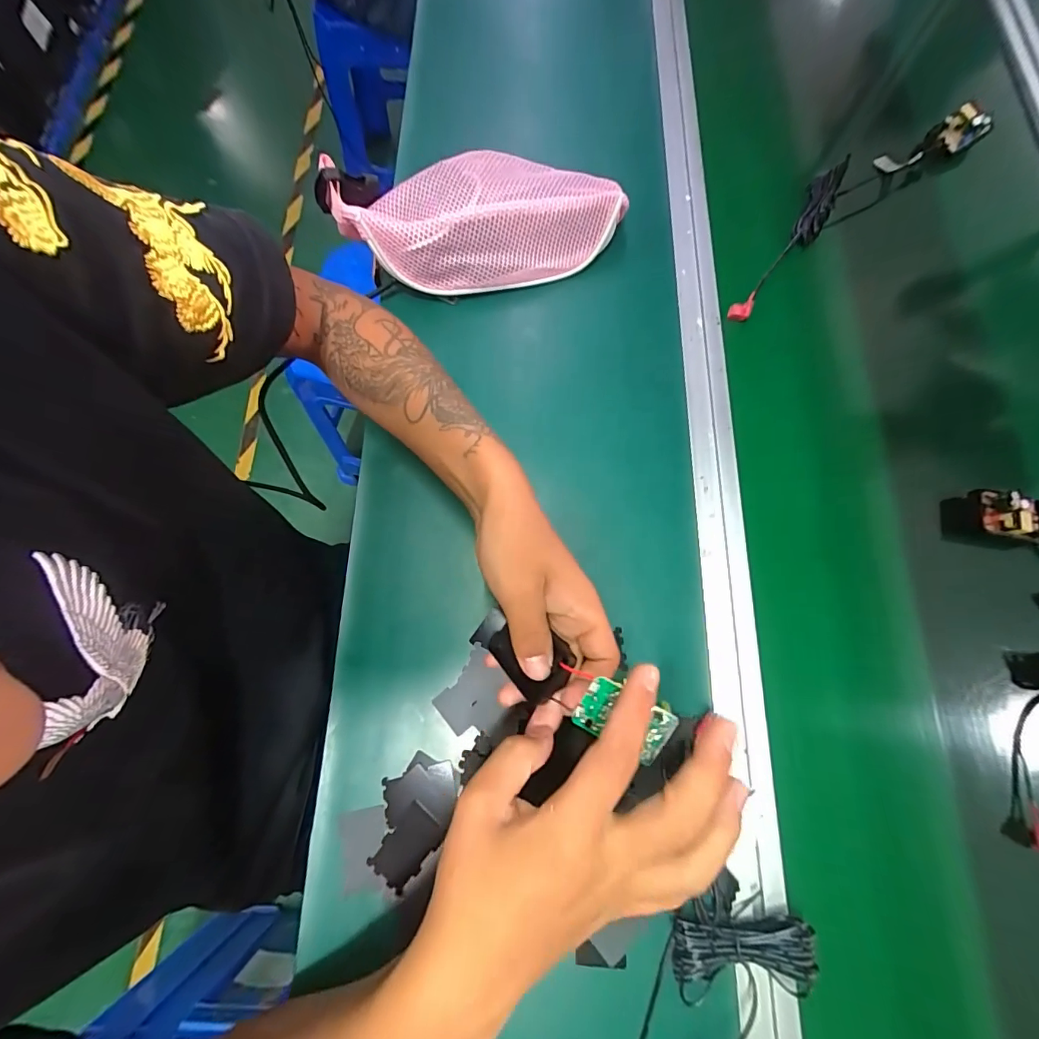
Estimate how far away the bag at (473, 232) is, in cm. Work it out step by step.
Edge pixels: (324, 209), (627, 197)
True size ≈ 28.9 cm
Apparent size = √((627 − 324)² + (209 − 197)²) = 303 px
Focal length ≈ 460 px
Distance from the camera = focal length × true size ÷ apparent size = 460 × 28.9 ÷ 303 = 43.9 cm
